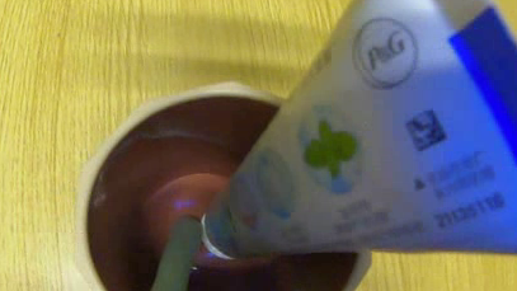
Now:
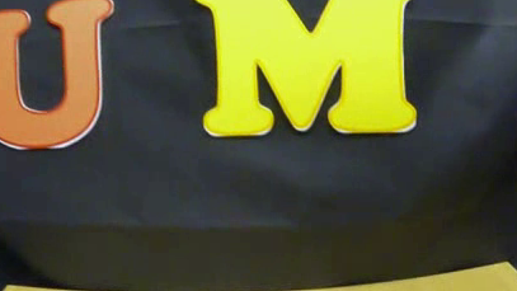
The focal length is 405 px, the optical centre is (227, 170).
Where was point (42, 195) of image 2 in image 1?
out of view
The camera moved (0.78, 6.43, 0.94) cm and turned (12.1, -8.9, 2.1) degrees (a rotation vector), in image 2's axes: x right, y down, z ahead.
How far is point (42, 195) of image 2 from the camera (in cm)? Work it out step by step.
Match in image 1: out of view, so can't triangulate
Depth ≈ 36.3 cm
